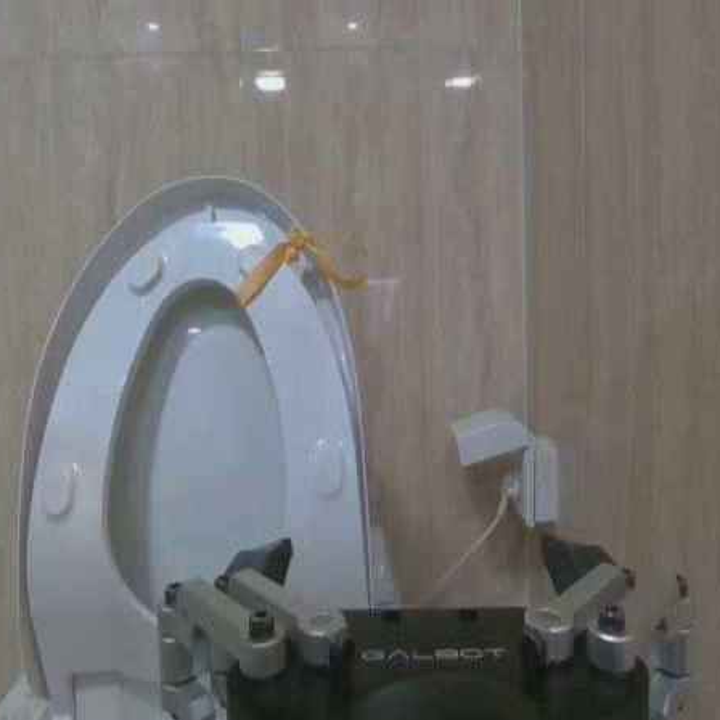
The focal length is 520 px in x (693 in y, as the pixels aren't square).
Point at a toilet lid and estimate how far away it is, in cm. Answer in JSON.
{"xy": [195, 434], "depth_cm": 63.3}
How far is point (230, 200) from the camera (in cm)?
64.0
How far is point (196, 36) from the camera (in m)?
0.868
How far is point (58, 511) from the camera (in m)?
0.553
